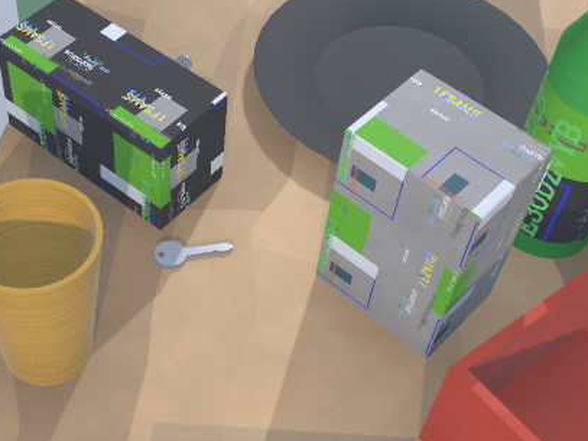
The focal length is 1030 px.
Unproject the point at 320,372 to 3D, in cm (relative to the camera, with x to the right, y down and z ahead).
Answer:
(1.4, 8.4, 56.8)

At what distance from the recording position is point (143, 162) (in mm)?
582

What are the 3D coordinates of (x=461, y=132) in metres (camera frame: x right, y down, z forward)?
(0.082, -0.043, 0.519)

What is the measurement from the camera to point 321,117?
679mm

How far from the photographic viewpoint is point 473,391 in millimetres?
486

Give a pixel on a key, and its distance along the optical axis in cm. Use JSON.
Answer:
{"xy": [181, 253], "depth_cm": 60.5}

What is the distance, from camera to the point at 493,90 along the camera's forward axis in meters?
0.72

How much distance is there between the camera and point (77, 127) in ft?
1.99

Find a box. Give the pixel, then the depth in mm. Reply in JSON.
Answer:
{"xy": [113, 109], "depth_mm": 576}

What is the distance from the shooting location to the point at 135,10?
2.437 ft

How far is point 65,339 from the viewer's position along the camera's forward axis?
1.664 feet

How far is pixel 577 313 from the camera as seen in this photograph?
56.4cm
